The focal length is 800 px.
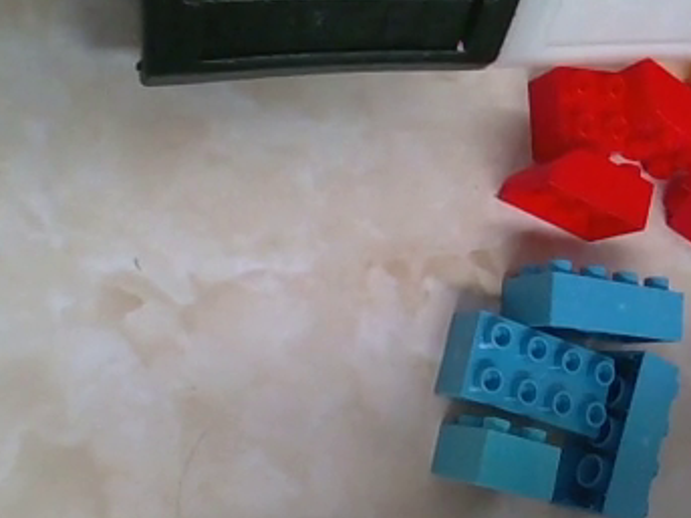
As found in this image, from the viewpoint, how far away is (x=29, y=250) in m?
0.238

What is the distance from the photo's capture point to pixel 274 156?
27.3cm

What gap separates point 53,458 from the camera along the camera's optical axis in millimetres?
233

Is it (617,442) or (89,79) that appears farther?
(617,442)

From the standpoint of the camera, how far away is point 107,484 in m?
0.238

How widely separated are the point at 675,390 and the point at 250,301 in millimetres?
163

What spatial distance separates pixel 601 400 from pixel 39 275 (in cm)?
20.2

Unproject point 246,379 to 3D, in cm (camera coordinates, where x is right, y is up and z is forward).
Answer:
(-3.2, -4.0, 26.0)

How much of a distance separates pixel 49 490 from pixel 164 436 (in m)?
0.037

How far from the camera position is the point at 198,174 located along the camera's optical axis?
0.859 ft

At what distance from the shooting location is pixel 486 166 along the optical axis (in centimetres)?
30.7

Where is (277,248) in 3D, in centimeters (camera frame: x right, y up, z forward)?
(-2.3, 0.3, 26.9)

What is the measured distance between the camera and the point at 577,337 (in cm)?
30.3

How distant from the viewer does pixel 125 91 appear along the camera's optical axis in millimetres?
256

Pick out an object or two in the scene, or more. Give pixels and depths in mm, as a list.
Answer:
- legos (563, 387): 287 mm

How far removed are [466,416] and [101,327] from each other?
0.421ft

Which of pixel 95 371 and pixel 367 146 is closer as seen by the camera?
pixel 95 371

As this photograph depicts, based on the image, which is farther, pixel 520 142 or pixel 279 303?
pixel 520 142
